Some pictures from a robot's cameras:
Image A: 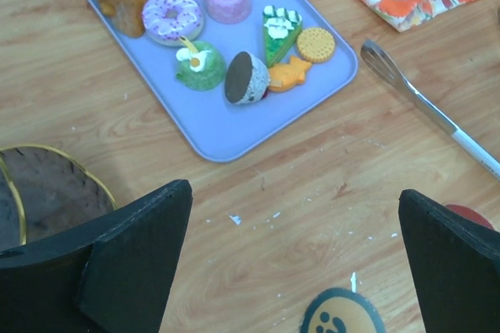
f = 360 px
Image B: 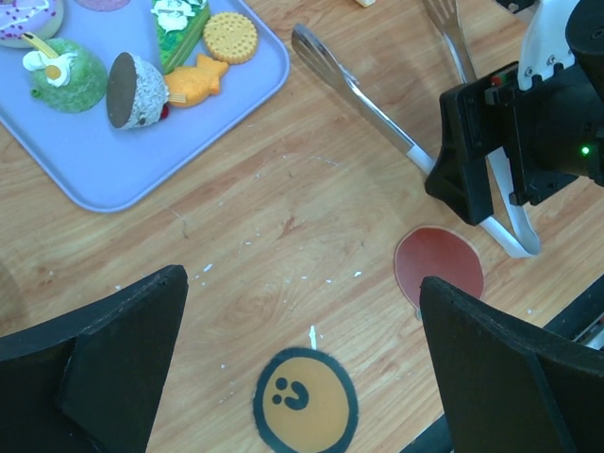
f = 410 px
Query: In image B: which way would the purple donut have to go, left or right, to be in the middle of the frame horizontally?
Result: right
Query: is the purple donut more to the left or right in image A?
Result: left
